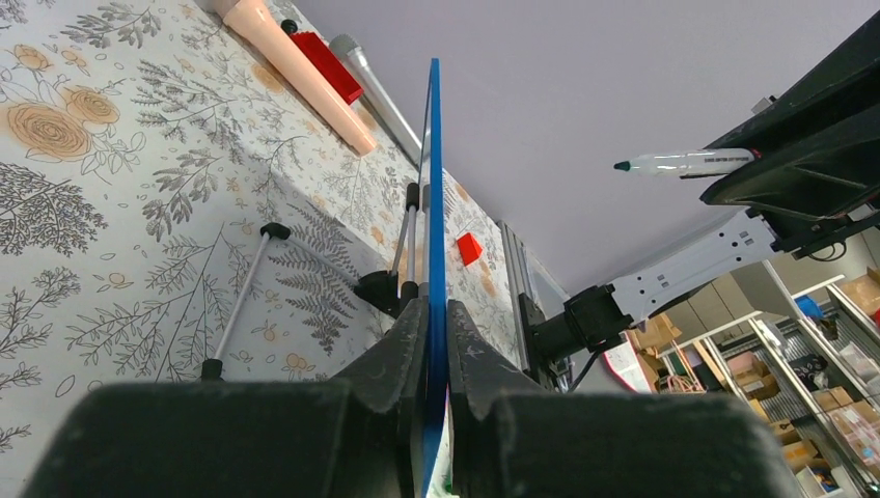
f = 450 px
The camera is separated from the white marker at pixel [713, 161] by 18.0 centimeters.
Measured against the claw, the white marker at pixel [713, 161] lies right.
